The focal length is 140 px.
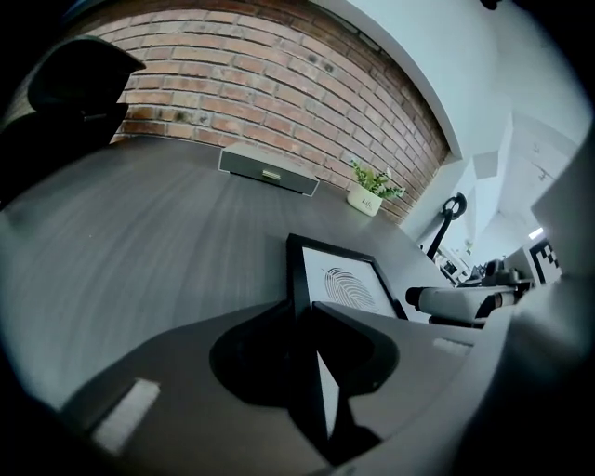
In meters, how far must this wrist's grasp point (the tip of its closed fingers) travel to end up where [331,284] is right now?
0.04

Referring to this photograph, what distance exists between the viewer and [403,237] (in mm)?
487

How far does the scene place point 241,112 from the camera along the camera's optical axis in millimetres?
378

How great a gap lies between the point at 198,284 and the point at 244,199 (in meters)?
0.16

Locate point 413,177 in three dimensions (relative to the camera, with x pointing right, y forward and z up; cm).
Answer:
(75.5, 74.0, 38.5)

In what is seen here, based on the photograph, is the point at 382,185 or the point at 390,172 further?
the point at 382,185

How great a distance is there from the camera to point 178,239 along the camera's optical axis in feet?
0.38

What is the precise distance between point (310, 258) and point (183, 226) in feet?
0.48

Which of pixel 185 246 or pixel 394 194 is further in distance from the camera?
pixel 394 194

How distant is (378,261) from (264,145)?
1.764 feet

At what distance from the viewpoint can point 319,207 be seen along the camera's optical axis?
1.073ft

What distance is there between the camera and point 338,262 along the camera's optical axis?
162 mm

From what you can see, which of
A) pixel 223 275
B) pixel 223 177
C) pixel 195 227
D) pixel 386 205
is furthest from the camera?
pixel 386 205

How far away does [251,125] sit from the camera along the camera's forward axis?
0.42 meters

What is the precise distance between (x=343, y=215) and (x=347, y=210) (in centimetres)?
6.0

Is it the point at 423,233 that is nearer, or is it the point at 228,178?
the point at 228,178

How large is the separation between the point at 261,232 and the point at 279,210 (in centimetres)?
7.5

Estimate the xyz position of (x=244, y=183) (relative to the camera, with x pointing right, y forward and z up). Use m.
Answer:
(-0.111, 0.269, 0.106)

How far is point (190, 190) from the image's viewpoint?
0.18 meters

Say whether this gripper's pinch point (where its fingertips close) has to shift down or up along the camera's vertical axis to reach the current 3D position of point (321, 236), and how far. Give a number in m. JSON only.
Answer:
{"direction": "up", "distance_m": 0.051}

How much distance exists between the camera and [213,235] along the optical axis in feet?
0.46

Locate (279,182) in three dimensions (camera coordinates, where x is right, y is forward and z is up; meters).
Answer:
(-0.047, 0.320, 0.125)

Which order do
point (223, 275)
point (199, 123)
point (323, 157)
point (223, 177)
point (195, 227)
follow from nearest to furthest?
point (223, 275), point (195, 227), point (223, 177), point (199, 123), point (323, 157)

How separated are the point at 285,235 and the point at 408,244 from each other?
49.6 centimetres

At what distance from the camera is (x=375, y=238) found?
0.33 metres

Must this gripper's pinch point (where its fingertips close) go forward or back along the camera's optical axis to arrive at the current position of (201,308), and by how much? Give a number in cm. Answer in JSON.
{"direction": "back", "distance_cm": 2.5}

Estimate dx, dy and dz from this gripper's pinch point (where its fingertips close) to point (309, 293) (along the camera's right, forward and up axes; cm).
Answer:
(0.2, 1.6, -0.1)
